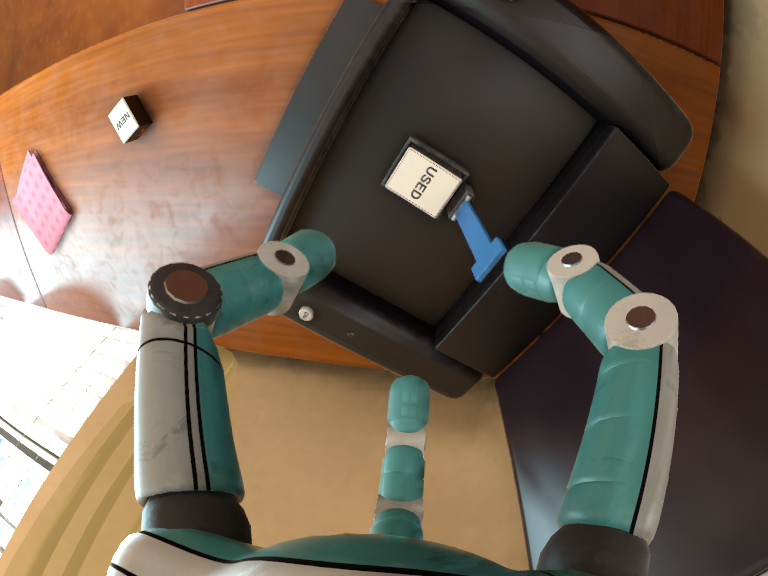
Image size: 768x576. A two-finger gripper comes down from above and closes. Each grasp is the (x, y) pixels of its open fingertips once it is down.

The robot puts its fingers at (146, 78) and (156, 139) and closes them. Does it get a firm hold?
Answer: No

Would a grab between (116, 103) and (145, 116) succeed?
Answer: No

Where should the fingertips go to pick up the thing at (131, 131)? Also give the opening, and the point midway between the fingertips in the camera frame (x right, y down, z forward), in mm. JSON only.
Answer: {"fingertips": [[123, 91], [146, 146]], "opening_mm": 89, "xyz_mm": [-327, -222, 361]}

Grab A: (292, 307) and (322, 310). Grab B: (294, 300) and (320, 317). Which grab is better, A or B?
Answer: A

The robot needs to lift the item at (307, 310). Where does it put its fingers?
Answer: [[288, 308], [326, 316]]

